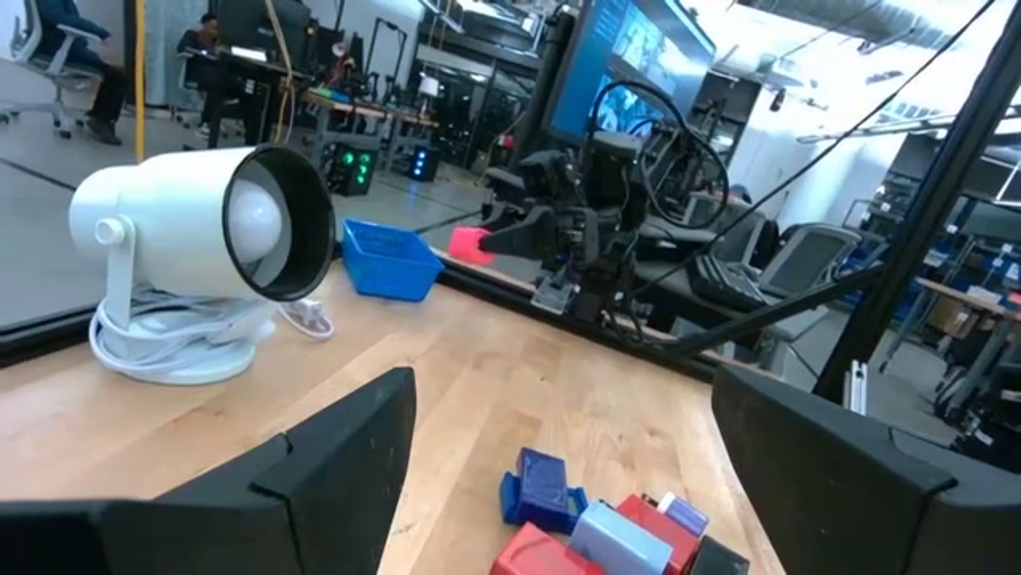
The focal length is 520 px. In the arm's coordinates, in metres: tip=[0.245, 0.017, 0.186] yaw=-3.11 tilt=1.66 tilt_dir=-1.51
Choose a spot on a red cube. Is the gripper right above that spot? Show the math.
Red cube: at (527, 550)
Spot straight below the gripper: below the image
Offset right in the image ~ 0.051 m
Offset up in the image ~ 0.146 m
Image right, in the arm's axes = (cos(yaw), sin(yaw)) = (cos(-3.11), sin(-3.11)) = (-1.000, -0.032)
Image up, in the arm's axes = (-sin(yaw), cos(yaw)) = (0.032, -1.000)
Move = offset right * image right + offset up * image up = 0.051 * (-1.000, -0.032) + 0.146 * (0.032, -1.000) = (-0.046, -0.148) m
New position = tip + move = (0.245, 0.017) + (-0.046, -0.148) = (0.199, -0.131) m
Distance to move = sqrt((-0.046)**2 + (-0.148)**2) = 0.155 m
Lined up (within 0.02 m)? 0.155 >= 0.02, so no
